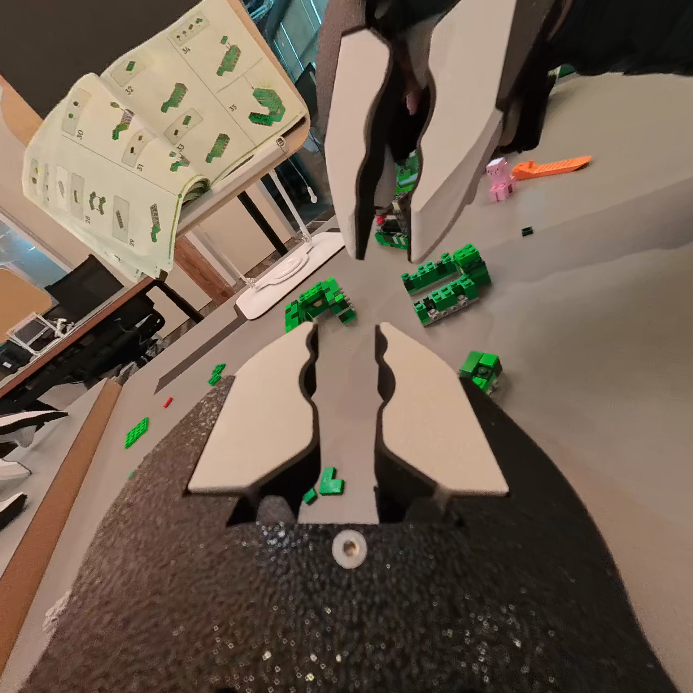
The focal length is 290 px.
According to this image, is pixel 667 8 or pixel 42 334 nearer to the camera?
pixel 667 8

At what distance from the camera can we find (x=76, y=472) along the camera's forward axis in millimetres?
373

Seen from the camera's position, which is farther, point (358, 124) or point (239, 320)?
point (239, 320)

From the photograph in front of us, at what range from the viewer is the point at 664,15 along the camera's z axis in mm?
132

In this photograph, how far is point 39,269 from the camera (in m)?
2.925

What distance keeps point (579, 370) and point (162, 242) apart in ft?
1.475

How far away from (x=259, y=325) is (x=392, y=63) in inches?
14.21

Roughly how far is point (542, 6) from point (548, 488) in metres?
0.140

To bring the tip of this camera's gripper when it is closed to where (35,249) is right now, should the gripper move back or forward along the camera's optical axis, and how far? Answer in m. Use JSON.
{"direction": "forward", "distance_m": 2.712}

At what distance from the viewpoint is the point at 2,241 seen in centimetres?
274.2

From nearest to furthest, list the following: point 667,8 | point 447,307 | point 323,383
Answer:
point 667,8, point 447,307, point 323,383

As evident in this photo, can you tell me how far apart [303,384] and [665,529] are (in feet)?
0.448

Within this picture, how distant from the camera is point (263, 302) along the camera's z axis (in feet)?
1.579

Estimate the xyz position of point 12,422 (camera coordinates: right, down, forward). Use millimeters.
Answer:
(-529, 121, 461)

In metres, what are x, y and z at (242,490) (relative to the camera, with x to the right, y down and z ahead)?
(-0.022, 0.031, 0.062)

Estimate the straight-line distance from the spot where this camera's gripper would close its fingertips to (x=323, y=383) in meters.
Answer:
0.124

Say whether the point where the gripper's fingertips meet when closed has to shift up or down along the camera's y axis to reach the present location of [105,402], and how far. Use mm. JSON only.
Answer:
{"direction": "down", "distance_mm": 108}

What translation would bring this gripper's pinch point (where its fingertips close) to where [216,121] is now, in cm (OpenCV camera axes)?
(-18.0, -30.2, 25.9)

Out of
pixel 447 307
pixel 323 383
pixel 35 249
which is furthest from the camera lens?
pixel 35 249

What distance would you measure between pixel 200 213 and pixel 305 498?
0.410m

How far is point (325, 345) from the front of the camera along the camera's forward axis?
299 mm

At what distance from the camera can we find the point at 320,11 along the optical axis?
4690 millimetres

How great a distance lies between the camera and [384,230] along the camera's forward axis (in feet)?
1.260

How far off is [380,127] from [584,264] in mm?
171

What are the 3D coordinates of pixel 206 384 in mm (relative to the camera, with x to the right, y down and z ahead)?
(-186, 50, 385)

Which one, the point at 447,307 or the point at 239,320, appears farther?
the point at 239,320

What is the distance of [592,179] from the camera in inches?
10.30
